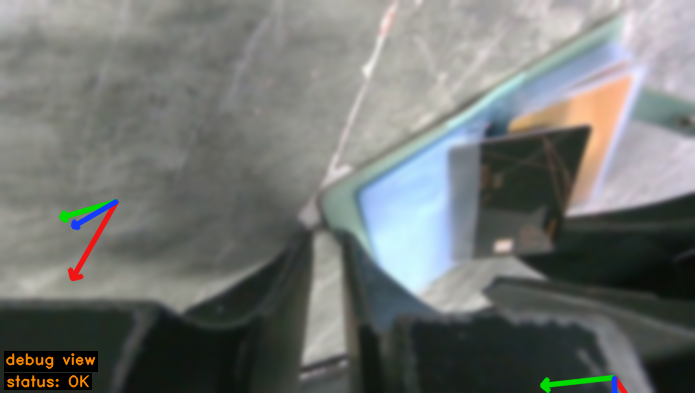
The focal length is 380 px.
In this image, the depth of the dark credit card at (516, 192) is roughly 17.3 cm.
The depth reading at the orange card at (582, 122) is 16.5 cm.
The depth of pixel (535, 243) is 19.7 cm.
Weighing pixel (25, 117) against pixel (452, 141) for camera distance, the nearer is pixel (25, 117).
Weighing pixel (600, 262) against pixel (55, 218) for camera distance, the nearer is pixel (55, 218).
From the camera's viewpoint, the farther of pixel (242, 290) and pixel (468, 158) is pixel (468, 158).
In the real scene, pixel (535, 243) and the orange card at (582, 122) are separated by 6.5 cm, point to point.
